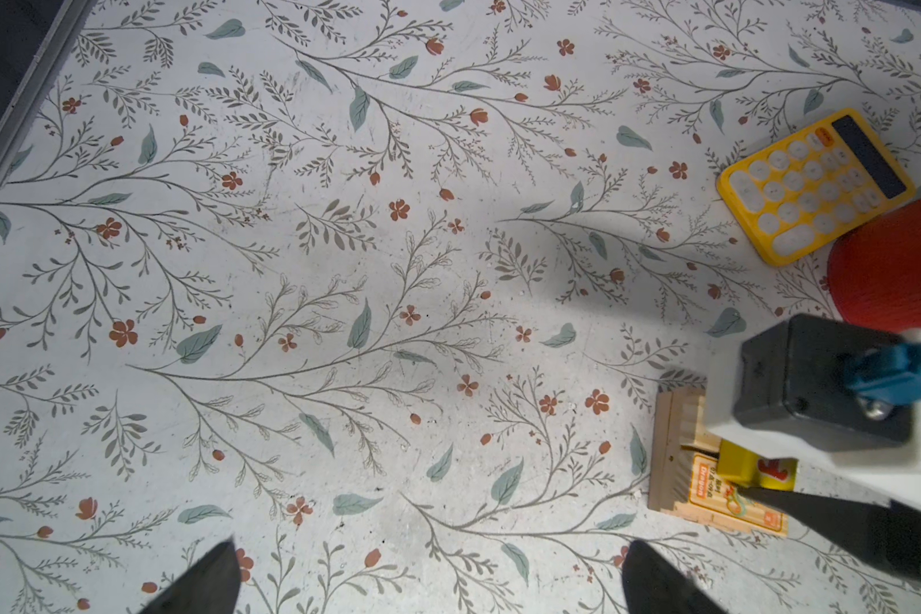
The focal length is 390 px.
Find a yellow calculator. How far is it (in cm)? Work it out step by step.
Location: (826, 178)
Edges: (789, 136), (841, 235)
Apparent span = √((841 − 789)² + (235 − 136)²) = 112 px
True span ≈ 8.5 cm
Depth = focal length × true span ÷ apparent span = 390 × 8.5 ÷ 112 = 29.6 cm
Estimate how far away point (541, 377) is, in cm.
27.7
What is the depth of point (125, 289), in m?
0.271
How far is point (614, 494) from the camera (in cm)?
26.2
